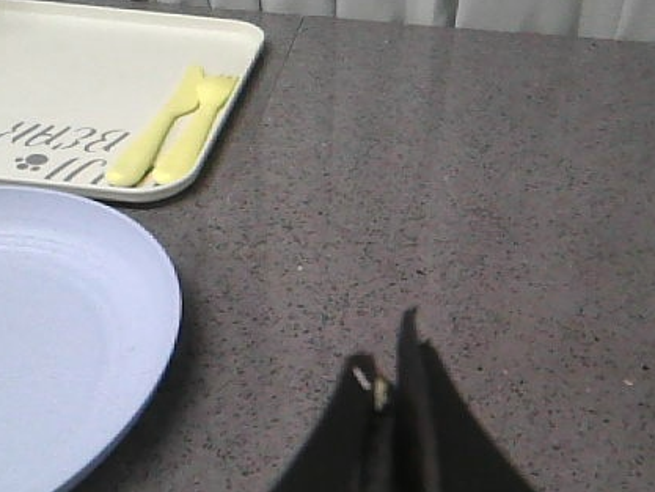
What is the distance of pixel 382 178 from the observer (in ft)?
1.658

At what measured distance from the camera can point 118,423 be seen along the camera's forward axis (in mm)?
324

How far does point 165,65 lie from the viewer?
0.618 m

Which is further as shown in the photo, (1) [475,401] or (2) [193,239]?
(2) [193,239]

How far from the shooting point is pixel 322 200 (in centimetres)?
48.5

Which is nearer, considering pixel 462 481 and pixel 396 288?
pixel 462 481

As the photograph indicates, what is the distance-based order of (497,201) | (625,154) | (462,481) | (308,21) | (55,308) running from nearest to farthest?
1. (462,481)
2. (55,308)
3. (497,201)
4. (625,154)
5. (308,21)

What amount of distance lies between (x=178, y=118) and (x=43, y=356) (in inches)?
8.63

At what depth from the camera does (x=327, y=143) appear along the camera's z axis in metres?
0.537

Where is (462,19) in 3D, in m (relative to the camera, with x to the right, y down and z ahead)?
(0.125, -0.210, 0.701)

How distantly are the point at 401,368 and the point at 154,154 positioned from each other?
1.392ft

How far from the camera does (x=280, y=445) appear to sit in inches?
13.58

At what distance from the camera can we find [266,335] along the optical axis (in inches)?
15.54

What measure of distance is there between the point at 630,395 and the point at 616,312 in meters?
0.057

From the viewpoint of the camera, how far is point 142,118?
21.71 inches

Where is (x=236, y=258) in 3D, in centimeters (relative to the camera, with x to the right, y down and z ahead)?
(-5.1, 0.7, 44.0)

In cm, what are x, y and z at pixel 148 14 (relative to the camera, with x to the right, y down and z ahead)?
(-15.4, -19.9, 67.0)

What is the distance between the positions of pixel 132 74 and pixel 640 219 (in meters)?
0.386

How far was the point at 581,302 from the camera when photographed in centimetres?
41.5

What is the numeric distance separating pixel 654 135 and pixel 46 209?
415mm

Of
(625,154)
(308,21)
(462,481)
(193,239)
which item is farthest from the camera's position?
(308,21)

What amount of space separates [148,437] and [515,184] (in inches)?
11.05

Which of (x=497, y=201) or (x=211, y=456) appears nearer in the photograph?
(x=211, y=456)
